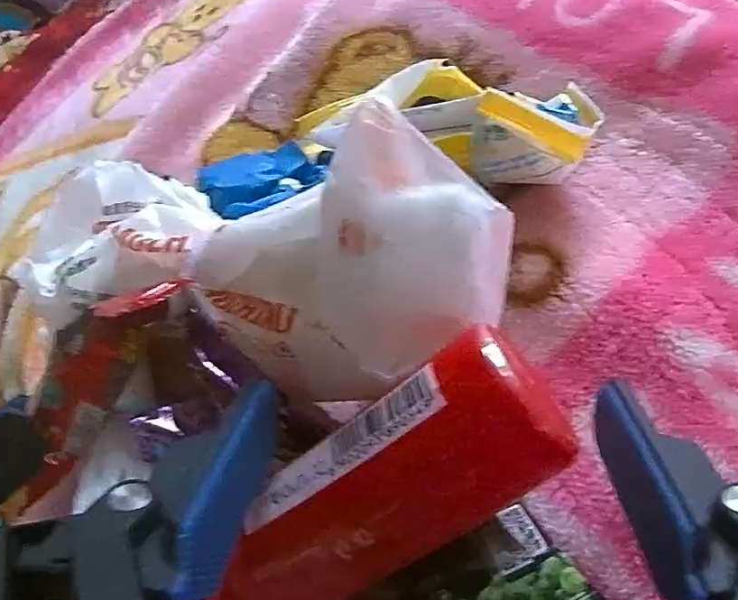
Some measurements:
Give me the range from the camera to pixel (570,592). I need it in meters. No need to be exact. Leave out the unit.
0.11
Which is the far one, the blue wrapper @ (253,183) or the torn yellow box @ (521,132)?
blue wrapper
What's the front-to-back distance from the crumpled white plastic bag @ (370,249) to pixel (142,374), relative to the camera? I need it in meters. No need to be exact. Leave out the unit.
0.04
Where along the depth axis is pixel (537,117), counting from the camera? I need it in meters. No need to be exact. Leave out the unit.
0.16
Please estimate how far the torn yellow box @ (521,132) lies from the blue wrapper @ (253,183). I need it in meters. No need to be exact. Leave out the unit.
0.10
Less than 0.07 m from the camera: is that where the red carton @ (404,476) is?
No.
